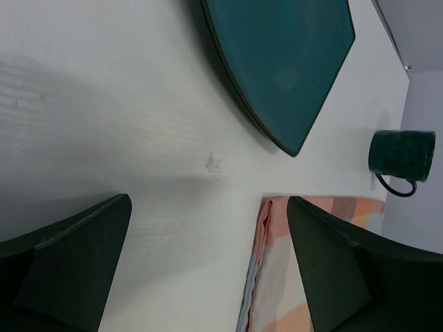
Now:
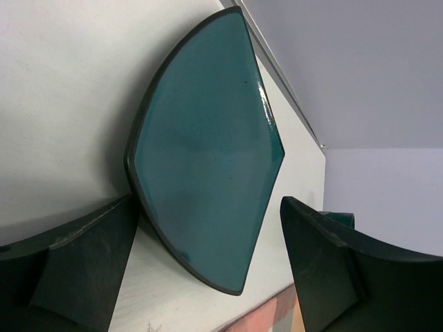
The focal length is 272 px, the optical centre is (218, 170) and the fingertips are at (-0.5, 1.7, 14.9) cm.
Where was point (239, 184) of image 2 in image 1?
[299, 55]
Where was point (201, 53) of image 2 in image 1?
out of view
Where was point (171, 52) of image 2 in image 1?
out of view
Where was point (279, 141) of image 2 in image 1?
[350, 20]
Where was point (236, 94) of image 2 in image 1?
out of view
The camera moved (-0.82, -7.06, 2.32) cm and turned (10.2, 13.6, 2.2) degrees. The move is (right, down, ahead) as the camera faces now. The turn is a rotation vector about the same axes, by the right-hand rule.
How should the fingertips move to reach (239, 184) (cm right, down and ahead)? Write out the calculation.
In image 1: (299, 55)
Lens distortion: small
Without the rotation = (299, 55) rotated by (-10.2, -13.6, -2.2) degrees = (226, 110)
Disparity in y = 110 - 184 = -74 px
Pixels from centre = 110 - 170 = -60 px
Depth = (focal length * move down - pixels from centre * move ahead) / disparity = (272 * (-7.06) - (-60) * 2.32) / (-74) = (-1920.32 - (-139.2)) / (-74) = -1781.12 / (-74) = 24.1 cm
Right of the camera = (x - centre x) * depth / focal length = (239 - 218) * 24.1 / 272 = 1.9 cm
Down from the camera = (y - centre y) * depth / focal length = (184 - 170) * 24.1 / 272 = 1.2 cm
Offset = (right, down, depth) - fingertips = (1.9, 1.2, 24.1) - (-0.5, 1.7, 14.9) = (2.4, -0.5, 9.2) cm
Is that point where the fingertips would close? no
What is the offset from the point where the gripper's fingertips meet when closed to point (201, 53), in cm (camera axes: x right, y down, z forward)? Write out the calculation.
In image 1: out of view, so can't triangulate
Estimated depth ~ 17.3 cm
Right of the camera = (x - centre x) * depth / focal length = (201 - 218) * 17.3 / 272 = -1.1 cm
Down from the camera = (y - centre y) * depth / focal length = (53 - 170) * 17.3 / 272 = -7.4 cm
Offset = (right, down, depth) - fingertips = (-1.1, -7.4, 17.3) - (-0.5, 1.7, 14.9) = (-0.6, -9.1, 2.4) cm
Is that point where the fingertips would close? no
